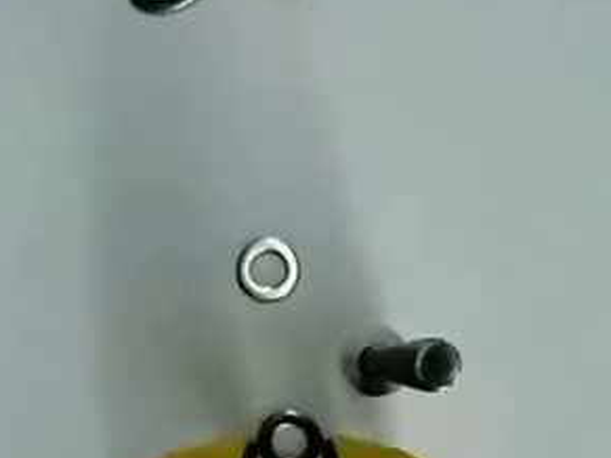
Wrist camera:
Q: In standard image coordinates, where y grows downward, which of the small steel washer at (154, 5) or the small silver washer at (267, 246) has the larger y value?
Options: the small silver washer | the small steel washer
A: the small silver washer
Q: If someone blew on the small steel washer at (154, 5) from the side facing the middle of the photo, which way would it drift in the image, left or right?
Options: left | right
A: left
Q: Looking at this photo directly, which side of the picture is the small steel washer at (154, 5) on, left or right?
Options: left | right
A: left
